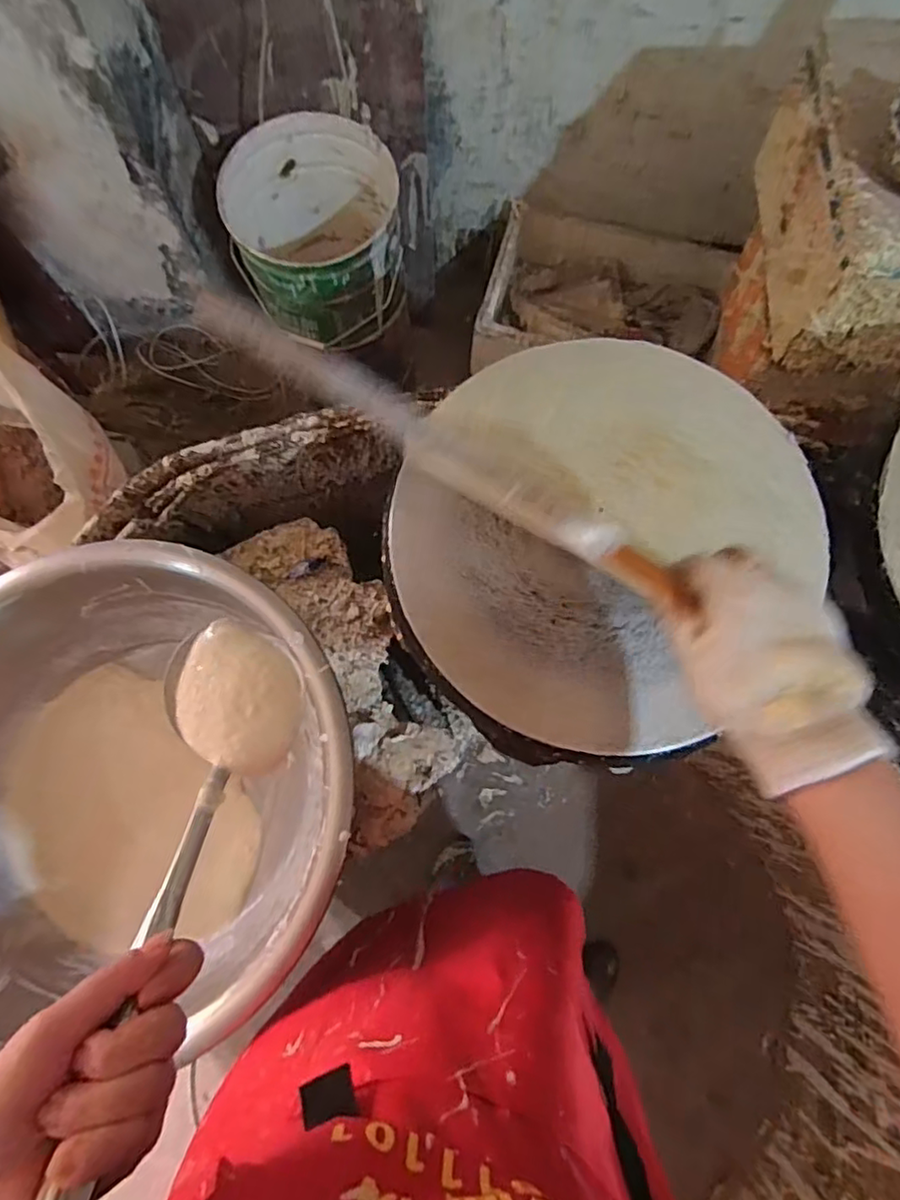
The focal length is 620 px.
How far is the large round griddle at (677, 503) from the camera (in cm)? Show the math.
Edge pixels: (384, 550), (830, 550)
Real size ≈ 39.9 cm
Size in pixels = 830 − 384 = 446 px
Depth = focal length × real size ÷ size in pixels = 620 × 39.9 ÷ 446 = 55.5 cm
